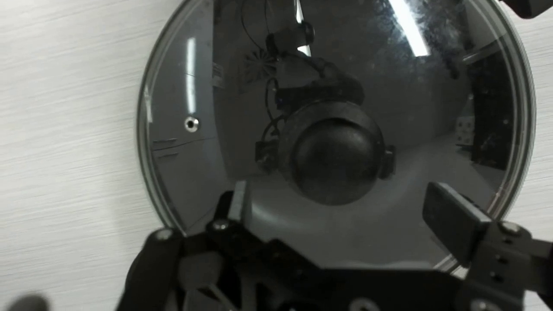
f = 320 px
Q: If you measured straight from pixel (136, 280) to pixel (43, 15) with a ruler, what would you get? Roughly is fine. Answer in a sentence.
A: From pixel (136, 280) to pixel (43, 15) it is 33 cm.
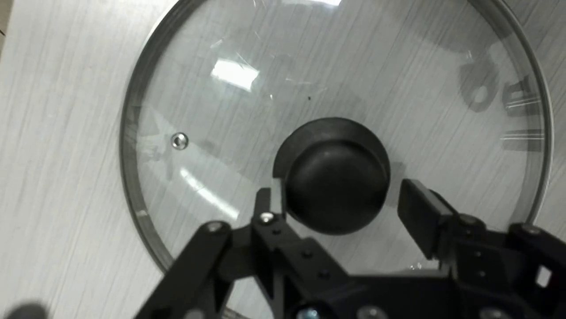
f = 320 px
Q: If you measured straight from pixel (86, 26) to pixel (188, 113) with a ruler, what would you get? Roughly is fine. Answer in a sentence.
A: From pixel (86, 26) to pixel (188, 113) it is 8 cm.
